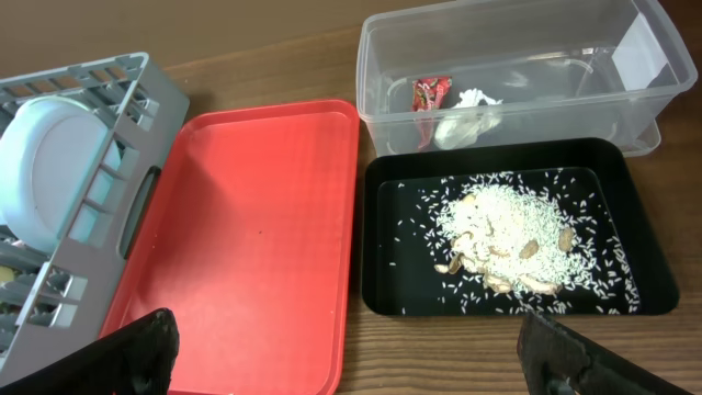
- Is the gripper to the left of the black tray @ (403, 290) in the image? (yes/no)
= yes
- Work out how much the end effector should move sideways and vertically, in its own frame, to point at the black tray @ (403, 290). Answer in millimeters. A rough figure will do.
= right by 58; down by 178
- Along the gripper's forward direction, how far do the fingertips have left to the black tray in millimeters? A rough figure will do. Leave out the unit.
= 233
